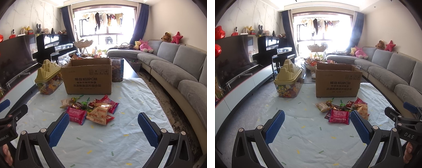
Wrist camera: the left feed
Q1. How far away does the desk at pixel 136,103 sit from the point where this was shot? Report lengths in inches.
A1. ~13.3 inches

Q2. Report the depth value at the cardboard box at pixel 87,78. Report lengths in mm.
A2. ~360 millimetres

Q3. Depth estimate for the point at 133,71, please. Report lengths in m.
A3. ~0.699 metres

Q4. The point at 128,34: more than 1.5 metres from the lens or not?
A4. Yes

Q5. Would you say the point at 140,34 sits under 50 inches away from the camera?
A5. No

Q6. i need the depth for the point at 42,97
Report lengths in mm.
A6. ~383 millimetres

